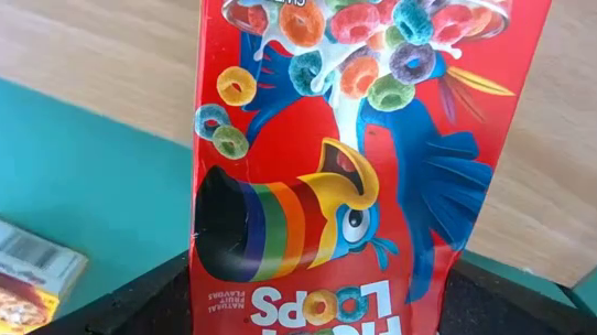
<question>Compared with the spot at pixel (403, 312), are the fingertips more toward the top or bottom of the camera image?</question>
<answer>top</answer>
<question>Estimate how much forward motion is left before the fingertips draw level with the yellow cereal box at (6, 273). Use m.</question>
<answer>about 0.089 metres</answer>
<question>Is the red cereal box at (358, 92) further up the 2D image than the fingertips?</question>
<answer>yes</answer>
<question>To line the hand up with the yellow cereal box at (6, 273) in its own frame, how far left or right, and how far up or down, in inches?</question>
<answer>7.0 inches left and 2.3 inches down</answer>
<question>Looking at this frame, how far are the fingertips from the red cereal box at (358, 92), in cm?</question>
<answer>about 5.3 centimetres</answer>
